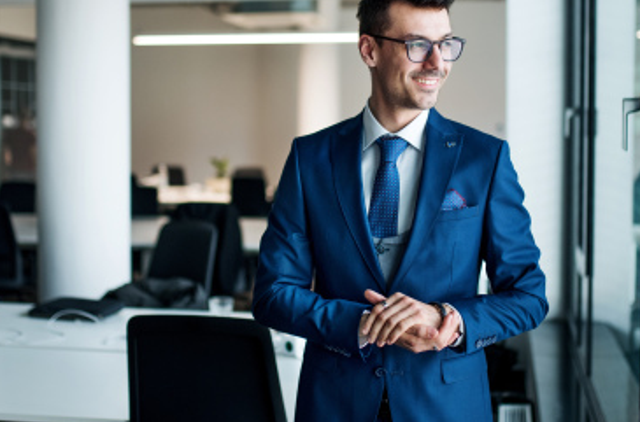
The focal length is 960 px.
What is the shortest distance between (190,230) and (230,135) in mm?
9649

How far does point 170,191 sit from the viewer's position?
1144 centimetres

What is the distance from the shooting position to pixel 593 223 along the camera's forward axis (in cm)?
441

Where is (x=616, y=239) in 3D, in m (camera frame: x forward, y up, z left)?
(4.75, -0.14, -1.46)

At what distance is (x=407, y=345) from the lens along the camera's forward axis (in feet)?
5.45

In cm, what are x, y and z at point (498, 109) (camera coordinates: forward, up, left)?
(1176, 125, -219)

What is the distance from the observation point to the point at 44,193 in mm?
5875

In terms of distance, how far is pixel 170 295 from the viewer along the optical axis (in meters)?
4.45

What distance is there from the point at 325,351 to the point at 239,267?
14.4 feet

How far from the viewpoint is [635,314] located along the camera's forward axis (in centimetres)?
406

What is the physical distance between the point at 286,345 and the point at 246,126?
1114cm

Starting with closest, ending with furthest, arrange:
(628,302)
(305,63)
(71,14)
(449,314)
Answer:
(449,314) → (628,302) → (71,14) → (305,63)

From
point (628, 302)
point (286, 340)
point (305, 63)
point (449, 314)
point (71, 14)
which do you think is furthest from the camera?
point (305, 63)

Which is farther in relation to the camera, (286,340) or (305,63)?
(305,63)

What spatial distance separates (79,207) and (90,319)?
184 cm

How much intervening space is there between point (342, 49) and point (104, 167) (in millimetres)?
7333

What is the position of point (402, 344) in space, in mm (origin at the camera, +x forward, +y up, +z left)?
(1669, -229, -142)

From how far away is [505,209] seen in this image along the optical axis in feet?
5.94

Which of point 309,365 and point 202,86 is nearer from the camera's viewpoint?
point 309,365

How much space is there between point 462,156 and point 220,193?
9.52m

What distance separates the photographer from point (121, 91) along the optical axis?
5.85m

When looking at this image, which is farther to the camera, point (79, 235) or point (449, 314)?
point (79, 235)

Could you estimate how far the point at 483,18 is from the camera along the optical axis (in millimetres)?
11777
